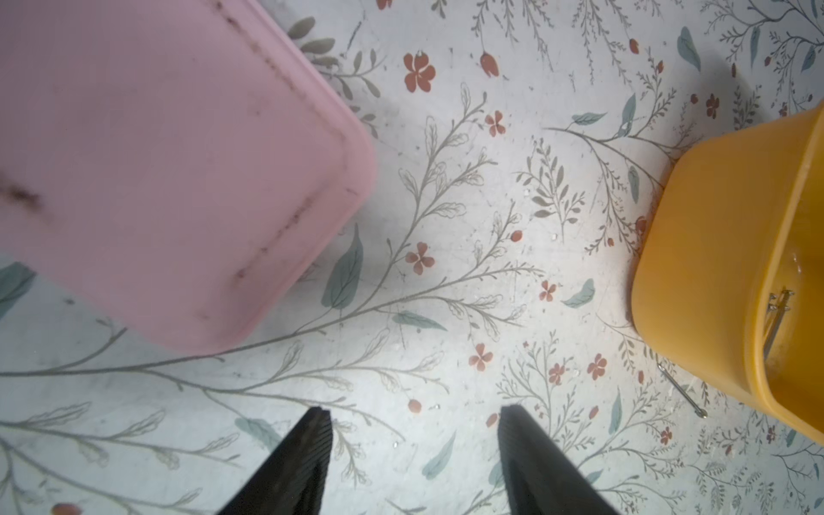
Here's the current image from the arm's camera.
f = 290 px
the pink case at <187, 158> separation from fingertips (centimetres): 9.9
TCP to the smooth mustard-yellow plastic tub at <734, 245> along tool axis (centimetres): 6.8
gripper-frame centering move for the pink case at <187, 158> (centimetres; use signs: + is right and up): -6.1, 7.5
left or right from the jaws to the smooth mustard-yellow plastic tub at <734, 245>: right
